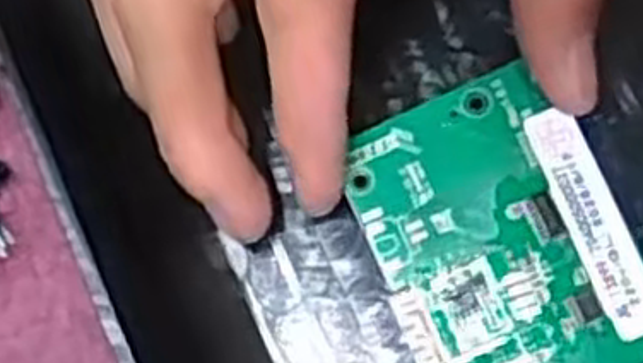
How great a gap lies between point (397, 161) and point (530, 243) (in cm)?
3.2

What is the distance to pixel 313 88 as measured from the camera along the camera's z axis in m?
0.229

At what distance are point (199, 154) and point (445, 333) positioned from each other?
0.058m

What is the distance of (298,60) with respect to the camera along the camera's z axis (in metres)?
0.227

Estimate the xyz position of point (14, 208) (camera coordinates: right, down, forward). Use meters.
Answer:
(-0.065, 0.006, 0.269)

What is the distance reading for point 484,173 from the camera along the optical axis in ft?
0.793

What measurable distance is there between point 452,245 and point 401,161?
21 mm

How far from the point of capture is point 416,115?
24.6 centimetres

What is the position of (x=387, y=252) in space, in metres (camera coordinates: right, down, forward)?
(0.013, 0.014, 0.241)

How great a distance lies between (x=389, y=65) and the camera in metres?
0.261

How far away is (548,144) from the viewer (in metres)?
0.240

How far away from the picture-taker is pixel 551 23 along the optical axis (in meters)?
0.235

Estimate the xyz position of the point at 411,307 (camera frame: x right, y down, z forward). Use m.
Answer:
(0.018, 0.025, 0.236)

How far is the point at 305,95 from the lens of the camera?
0.754 ft

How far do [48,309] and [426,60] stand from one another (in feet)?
0.313

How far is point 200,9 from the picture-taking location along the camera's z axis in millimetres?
227

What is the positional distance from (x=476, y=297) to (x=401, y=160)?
32mm
